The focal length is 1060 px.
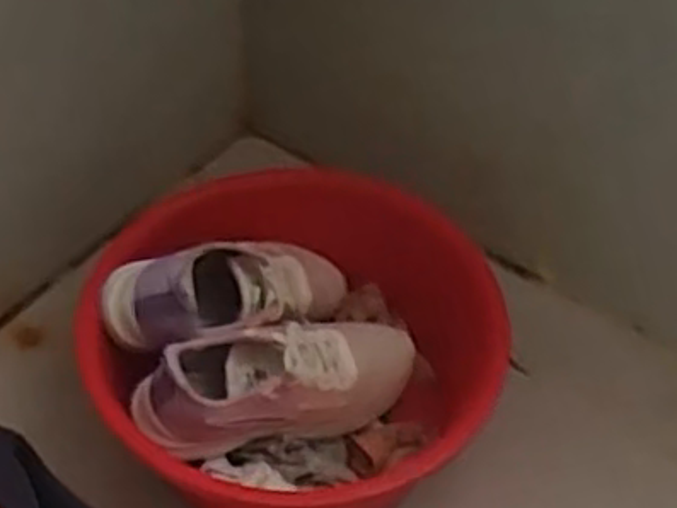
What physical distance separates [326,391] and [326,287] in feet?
0.554

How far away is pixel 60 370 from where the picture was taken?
3.269 feet

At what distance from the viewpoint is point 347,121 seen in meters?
1.149

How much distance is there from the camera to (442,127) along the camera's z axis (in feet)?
3.588

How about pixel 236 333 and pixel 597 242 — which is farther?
pixel 597 242

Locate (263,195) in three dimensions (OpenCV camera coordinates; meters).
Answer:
(-0.067, -0.052, 0.943)

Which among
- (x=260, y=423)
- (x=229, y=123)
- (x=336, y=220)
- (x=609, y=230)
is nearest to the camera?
(x=260, y=423)

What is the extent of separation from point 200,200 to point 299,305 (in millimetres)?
133

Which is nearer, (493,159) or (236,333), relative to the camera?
(236,333)

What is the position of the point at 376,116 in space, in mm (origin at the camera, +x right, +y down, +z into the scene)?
(39, -145, 1126)

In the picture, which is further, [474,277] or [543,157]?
[543,157]

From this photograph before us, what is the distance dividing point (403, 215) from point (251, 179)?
14.2 cm

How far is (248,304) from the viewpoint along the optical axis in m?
0.880

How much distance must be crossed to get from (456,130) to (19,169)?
0.439 meters

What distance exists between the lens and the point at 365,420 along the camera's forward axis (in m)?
0.892

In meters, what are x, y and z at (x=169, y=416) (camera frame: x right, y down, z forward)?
(-0.131, 0.126, 0.814)

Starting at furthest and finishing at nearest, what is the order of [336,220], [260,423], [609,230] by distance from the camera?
1. [609,230]
2. [336,220]
3. [260,423]

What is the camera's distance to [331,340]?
2.830 feet

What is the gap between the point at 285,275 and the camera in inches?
36.57

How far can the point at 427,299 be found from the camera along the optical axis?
94.0cm

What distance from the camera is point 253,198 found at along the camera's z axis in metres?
0.948

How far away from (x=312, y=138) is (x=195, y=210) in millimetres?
247

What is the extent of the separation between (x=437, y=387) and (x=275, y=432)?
0.195 m
